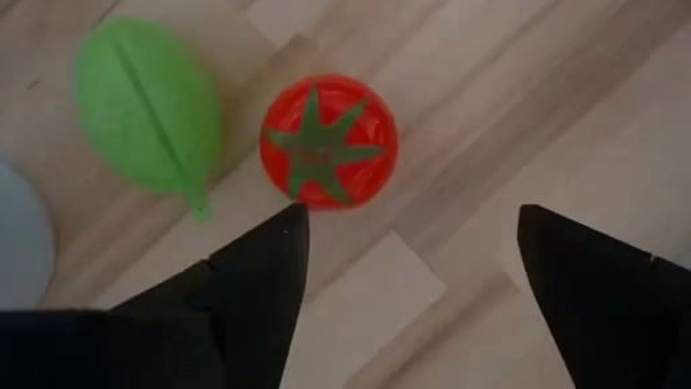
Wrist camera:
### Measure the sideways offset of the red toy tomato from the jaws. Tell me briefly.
2.8cm left.

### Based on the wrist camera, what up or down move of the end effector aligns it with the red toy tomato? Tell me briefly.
Go 0.7cm up.

